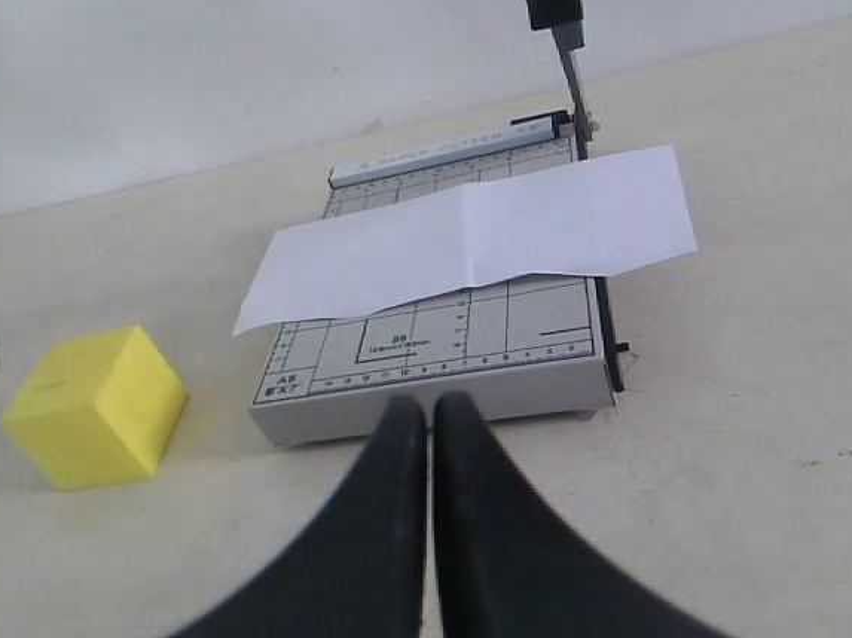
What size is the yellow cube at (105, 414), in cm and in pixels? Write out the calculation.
Actual size ≈ 9.2 cm
Opposite edges: (50, 353), (157, 471)
Size in pixels = √((157 − 50)² + (471 − 353)²) = 159 px
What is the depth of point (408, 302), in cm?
39.1
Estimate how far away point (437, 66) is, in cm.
62.8
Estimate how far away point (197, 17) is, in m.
0.628
